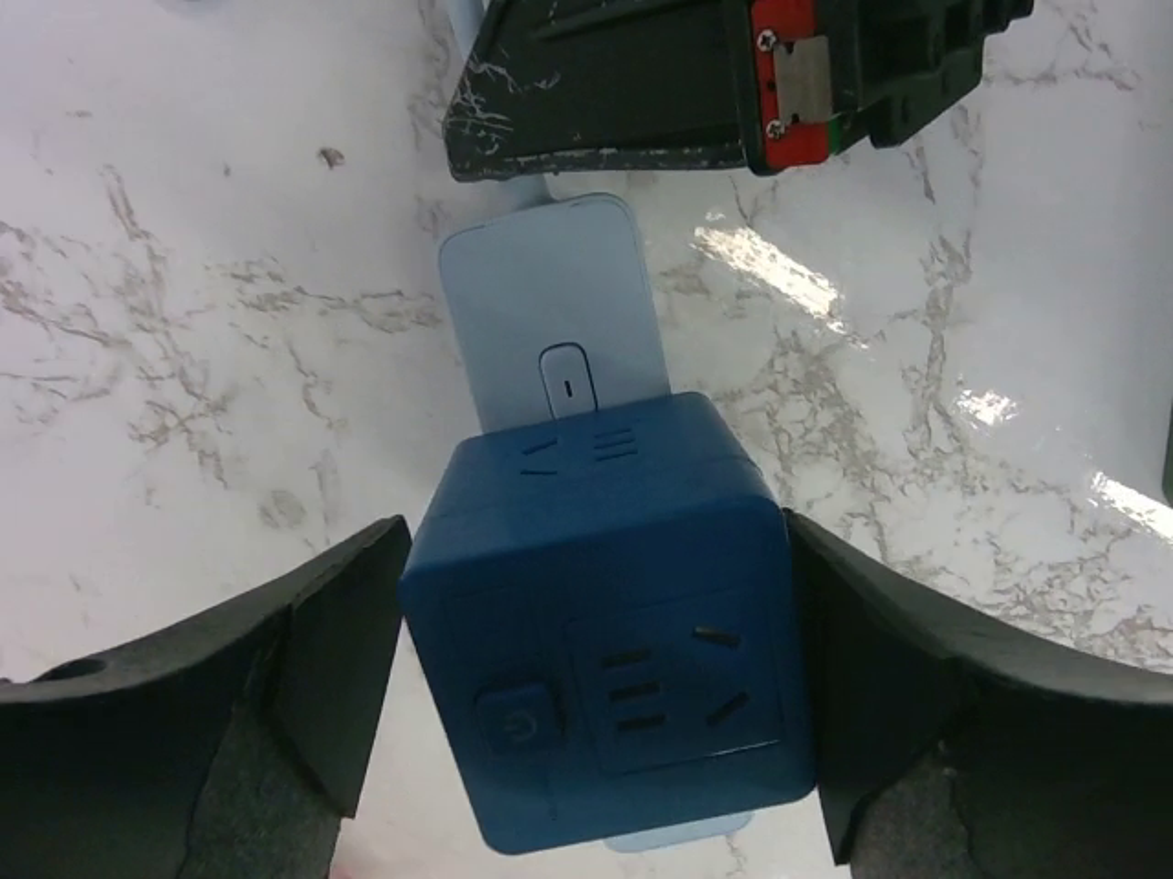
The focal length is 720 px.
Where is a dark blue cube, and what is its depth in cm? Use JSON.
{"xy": [552, 531], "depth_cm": 10.7}
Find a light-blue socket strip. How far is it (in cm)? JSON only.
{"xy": [534, 295], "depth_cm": 14.7}
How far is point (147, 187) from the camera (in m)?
0.182
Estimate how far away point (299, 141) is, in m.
0.179
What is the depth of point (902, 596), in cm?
9.8
